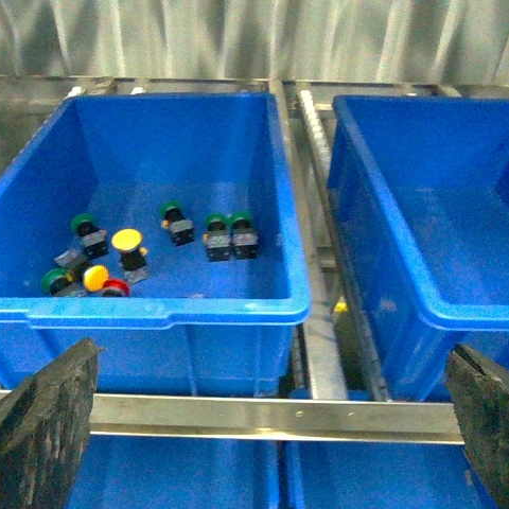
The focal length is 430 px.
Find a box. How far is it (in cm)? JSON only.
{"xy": [440, 308], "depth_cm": 36.3}
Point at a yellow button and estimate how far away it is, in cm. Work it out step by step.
Location: (129, 242)
Opposite edges: (111, 240), (141, 240)
Size in the image = 141 − 111 = 30 px
Real size ≈ 4.3 cm
Distance from the camera = focal length × real size ÷ size in the image = 430 × 4.3 ÷ 30 = 61.6 cm
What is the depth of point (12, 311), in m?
0.362
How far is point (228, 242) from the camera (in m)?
0.653
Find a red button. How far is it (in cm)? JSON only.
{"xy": [113, 287], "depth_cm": 56.6}
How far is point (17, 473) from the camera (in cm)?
6.9
